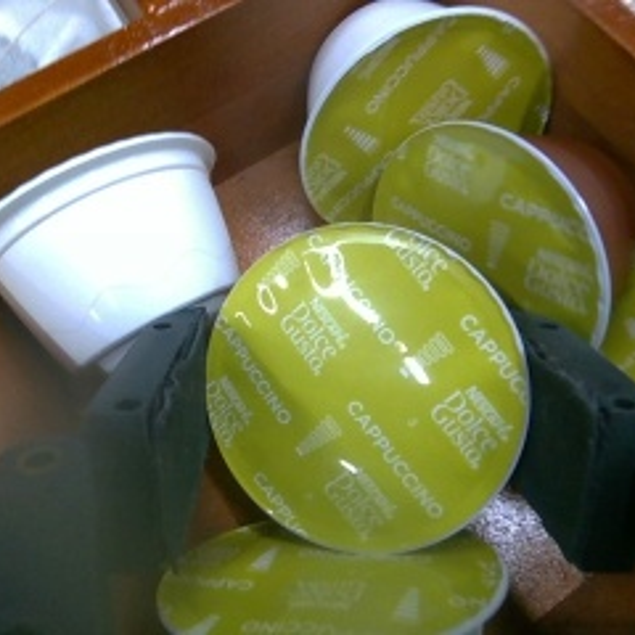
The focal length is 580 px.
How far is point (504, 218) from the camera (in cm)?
9.7
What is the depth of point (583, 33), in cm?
10.4
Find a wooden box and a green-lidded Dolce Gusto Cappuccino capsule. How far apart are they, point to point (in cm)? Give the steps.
Wooden box: pixel (202, 70), depth ≈ 11.3 cm
Green-lidded Dolce Gusto Cappuccino capsule: pixel (411, 374), depth ≈ 8.0 cm
Offset in the image plane ≈ 6.6 cm
Depth offset = 11.3 - 8.0 = 3.3 cm
Straight-line distance = √(offset in the image plane² + depth offset²) = √(6.6² + 3.3²) = 7.4 cm
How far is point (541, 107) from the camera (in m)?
0.12
